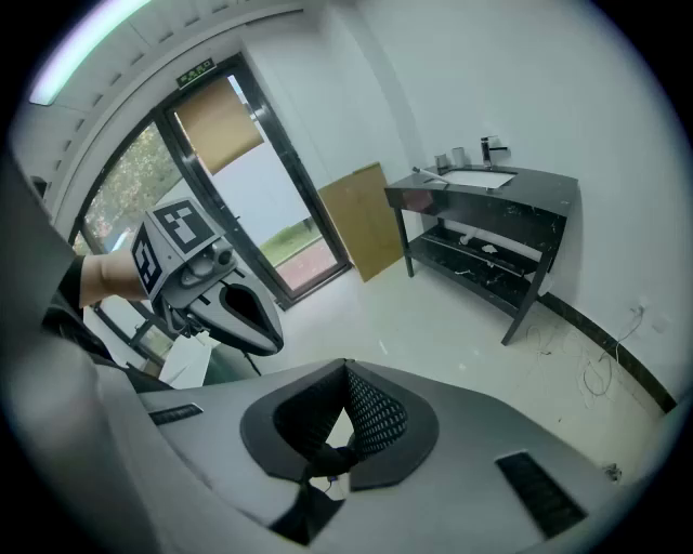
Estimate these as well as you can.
Of the two, the point at (222, 250) and the point at (246, 224), the farther is the point at (246, 224).
The camera is separated from the point at (318, 163) by 1649 millimeters.
The point at (267, 390) lies at roughly 63 millimeters from the camera.
In the comparison between the point at (271, 220) and the point at (209, 318), the closer to the camera is the point at (209, 318).
The point at (196, 289) has a depth from the camera of 126 millimeters.
Going straight from the point at (267, 390) to the point at (318, 163) covers 2119 millimeters.
